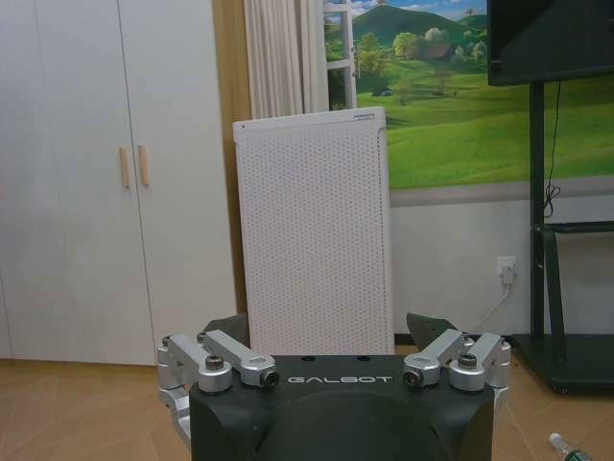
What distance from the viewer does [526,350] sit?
1.55 meters

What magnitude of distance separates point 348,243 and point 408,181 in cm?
60.8

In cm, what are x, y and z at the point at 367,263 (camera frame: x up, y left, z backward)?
(-9.6, -21.2, -135.2)

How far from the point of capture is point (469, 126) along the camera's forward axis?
1.69 metres

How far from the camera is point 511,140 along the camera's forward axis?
65.47 inches

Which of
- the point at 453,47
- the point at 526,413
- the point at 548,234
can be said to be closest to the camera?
the point at 526,413

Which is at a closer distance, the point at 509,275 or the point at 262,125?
the point at 262,125

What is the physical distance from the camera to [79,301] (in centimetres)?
167.9

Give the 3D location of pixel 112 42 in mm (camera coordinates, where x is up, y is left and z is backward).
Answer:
(767, 773, -1482)

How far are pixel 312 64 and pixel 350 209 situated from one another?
29.57 inches

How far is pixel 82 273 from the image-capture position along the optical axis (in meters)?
1.65

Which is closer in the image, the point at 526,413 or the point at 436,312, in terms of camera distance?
the point at 526,413

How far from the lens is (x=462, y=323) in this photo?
71.43 inches

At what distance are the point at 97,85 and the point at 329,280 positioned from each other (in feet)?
3.99

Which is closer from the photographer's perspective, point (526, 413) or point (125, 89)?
point (526, 413)

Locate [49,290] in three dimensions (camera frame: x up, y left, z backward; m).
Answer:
(-0.243, 1.173, -1.702)

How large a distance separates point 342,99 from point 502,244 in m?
1.00

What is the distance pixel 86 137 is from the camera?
5.099ft

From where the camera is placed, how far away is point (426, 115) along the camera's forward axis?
1.73 m

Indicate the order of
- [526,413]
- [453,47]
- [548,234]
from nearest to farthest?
1. [526,413]
2. [548,234]
3. [453,47]

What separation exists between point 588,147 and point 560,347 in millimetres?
854

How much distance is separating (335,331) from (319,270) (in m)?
0.24

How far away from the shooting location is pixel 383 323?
136.8 centimetres
